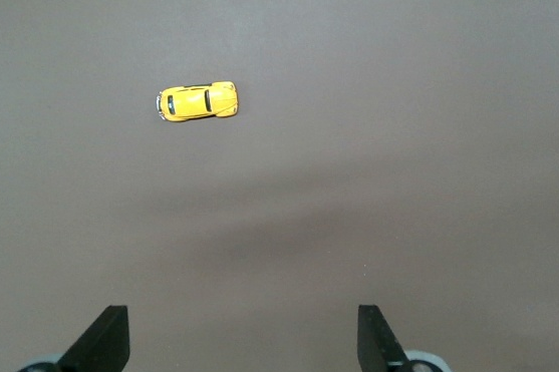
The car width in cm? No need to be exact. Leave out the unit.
4
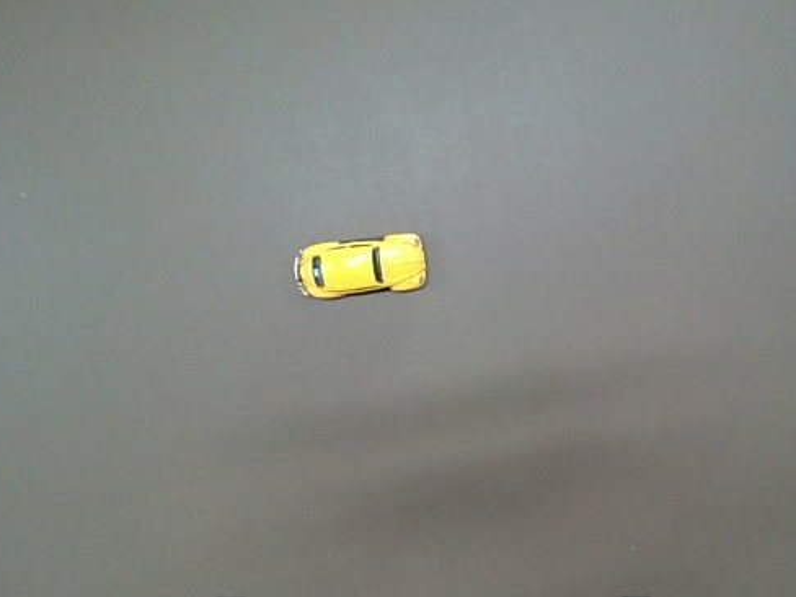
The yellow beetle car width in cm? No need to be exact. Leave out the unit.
4
